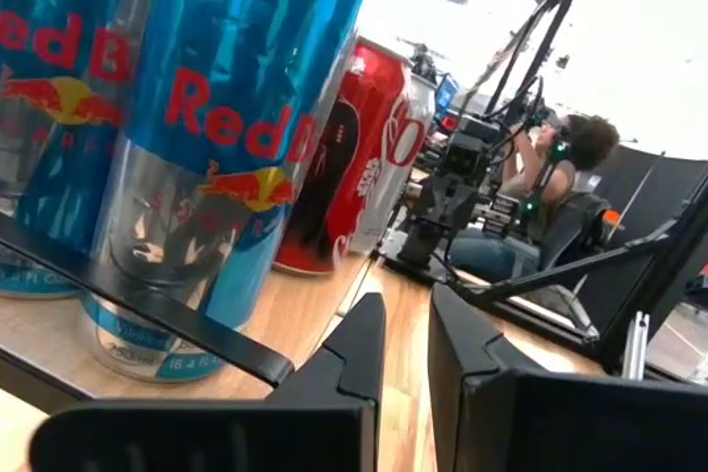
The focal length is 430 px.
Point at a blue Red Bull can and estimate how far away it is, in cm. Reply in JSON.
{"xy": [48, 55], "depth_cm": 11.3}
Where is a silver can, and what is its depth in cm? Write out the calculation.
Position in the image: (421, 92)
Endpoints: (364, 253), (428, 81)
Span in the image = sqrt((428 - 364)^2 + (253 - 81)^2) = 184 px
Real span ≈ 12.4 cm
Depth = focal length * real span / span in the image = 430 * 12.4 / 184 = 29.0 cm
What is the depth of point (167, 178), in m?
0.108
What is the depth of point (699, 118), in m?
4.256
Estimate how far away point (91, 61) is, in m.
0.117
